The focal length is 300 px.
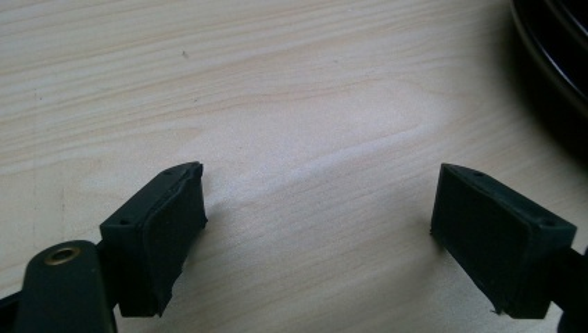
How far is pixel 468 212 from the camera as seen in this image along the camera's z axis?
3.02 inches

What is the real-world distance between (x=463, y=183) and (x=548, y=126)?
0.264 ft

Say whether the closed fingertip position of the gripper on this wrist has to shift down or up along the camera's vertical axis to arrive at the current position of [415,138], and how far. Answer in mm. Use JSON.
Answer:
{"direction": "up", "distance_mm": 19}

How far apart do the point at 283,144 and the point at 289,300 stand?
2.22 inches

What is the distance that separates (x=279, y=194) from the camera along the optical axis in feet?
0.358

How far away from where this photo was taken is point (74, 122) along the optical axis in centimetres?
12.3

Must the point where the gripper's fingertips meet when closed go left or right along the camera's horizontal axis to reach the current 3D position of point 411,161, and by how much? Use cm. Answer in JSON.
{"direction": "right", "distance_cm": 3.5}

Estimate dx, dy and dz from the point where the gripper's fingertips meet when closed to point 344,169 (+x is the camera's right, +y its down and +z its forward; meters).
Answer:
(0.010, -0.006, 0.001)

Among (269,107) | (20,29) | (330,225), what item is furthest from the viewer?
(20,29)

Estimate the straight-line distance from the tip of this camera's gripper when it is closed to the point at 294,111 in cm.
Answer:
3.5

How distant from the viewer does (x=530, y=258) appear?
0.200 feet

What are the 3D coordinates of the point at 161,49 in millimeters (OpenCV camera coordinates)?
(-64, -57, 144)

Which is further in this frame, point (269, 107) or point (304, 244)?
point (269, 107)

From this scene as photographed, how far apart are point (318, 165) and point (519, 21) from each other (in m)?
0.109

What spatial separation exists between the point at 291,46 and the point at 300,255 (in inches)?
3.91

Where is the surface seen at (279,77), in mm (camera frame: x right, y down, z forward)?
(-7, -41, 136)

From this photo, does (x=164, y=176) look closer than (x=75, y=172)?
Yes

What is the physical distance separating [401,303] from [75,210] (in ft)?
0.376

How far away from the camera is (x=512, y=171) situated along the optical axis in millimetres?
114

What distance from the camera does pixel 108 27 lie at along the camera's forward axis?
0.151 m

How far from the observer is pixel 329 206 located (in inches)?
4.21

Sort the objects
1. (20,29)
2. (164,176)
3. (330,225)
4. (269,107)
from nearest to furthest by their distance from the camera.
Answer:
(164,176), (330,225), (269,107), (20,29)

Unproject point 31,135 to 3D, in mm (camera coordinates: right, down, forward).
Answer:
(-106, -13, 120)

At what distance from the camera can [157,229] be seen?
2.64 inches

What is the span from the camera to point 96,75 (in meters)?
0.136

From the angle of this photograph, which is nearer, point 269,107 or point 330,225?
point 330,225

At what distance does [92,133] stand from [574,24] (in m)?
0.185
